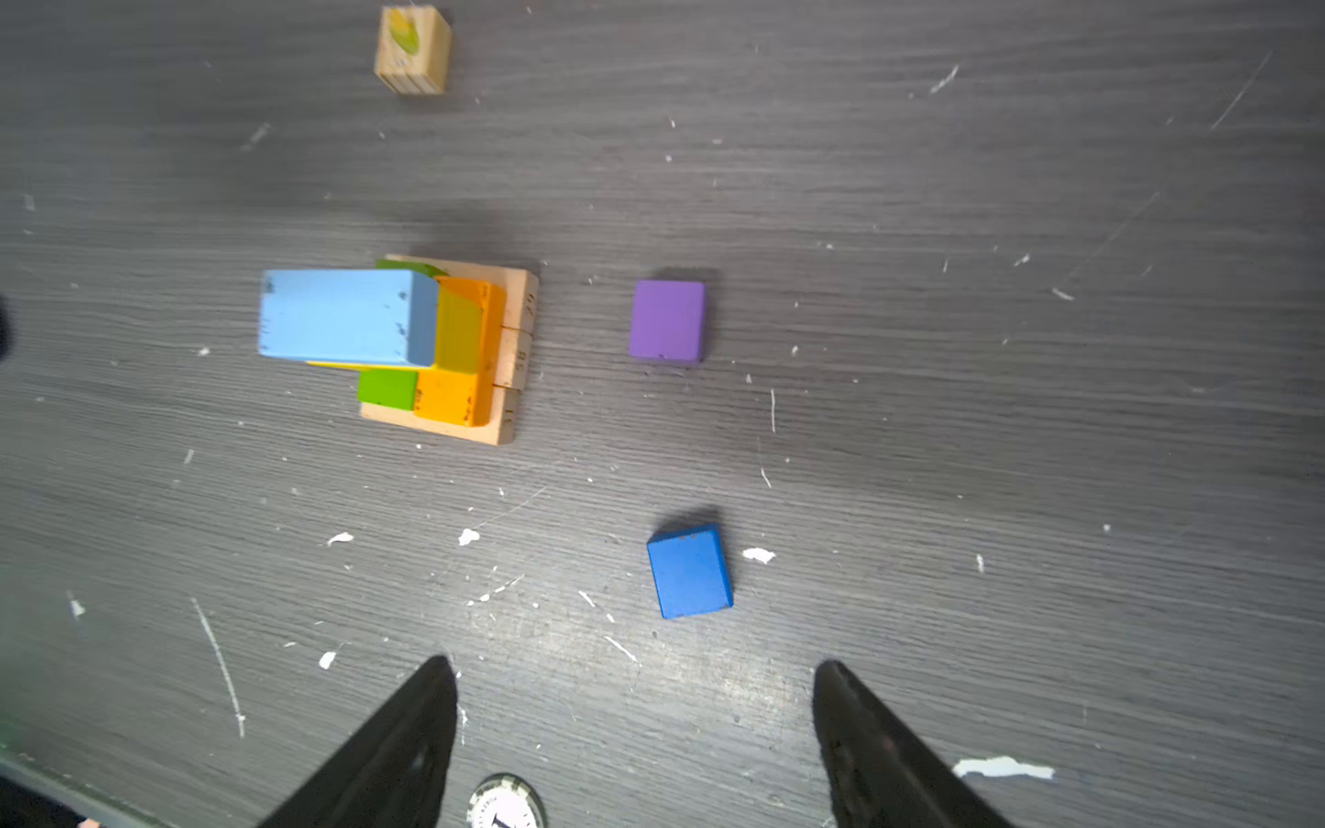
more distant: the blue cube at (687, 562) or the light-blue brick:
The blue cube.
real length of the light-blue brick:
63mm.
the purple cube at (669, 303) z distance from camera:
191mm.
width (the blue cube at (687, 562)):
29mm.
width of the purple cube at (669, 303):
29mm.
the light-blue brick width, estimated:
29mm.
